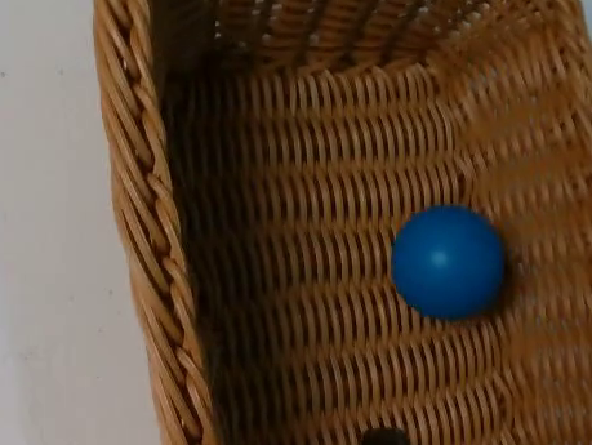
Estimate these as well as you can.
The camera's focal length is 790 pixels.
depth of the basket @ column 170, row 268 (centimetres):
22.5
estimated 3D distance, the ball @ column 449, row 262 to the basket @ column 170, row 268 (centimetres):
11.6
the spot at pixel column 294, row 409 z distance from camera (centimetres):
29.2
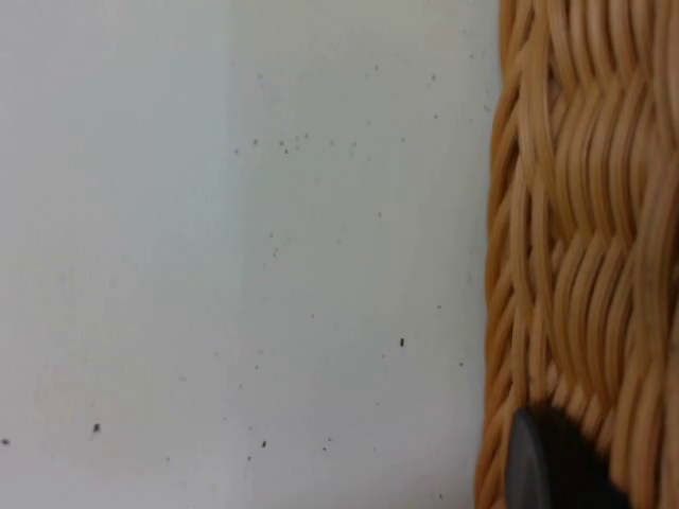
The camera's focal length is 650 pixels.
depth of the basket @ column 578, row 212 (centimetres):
8.6
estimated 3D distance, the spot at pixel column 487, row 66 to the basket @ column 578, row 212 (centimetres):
6.3
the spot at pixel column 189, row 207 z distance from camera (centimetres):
11.7
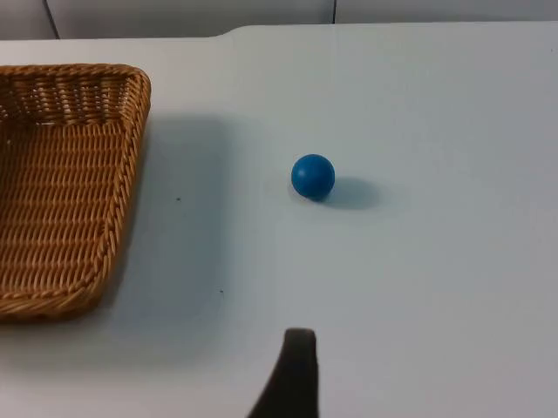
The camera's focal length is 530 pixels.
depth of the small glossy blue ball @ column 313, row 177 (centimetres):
49.7
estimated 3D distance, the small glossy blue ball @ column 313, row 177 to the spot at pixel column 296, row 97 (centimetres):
17.6
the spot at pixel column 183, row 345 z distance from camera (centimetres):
42.5
